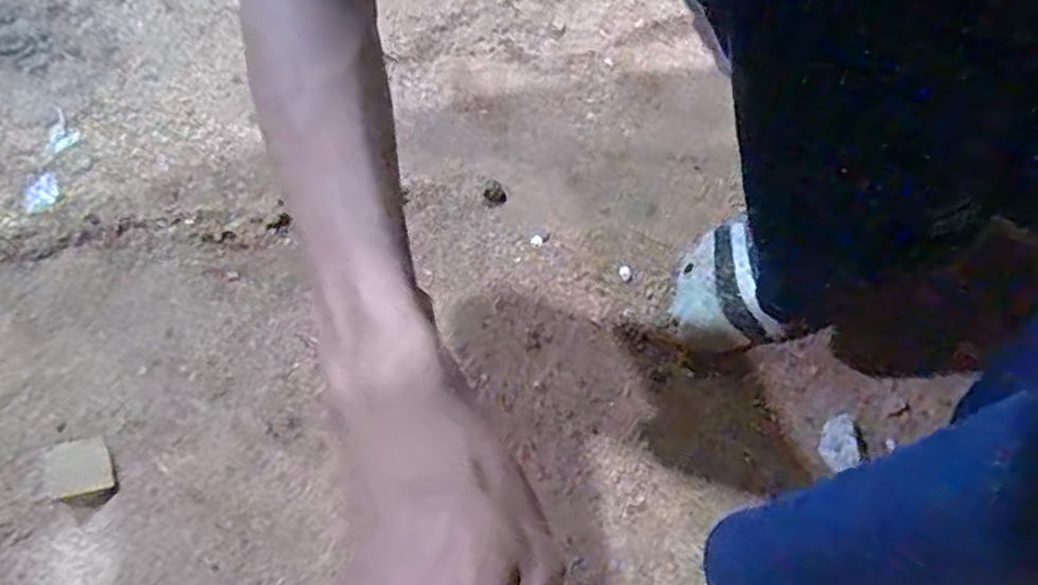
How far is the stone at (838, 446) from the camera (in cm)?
48.5
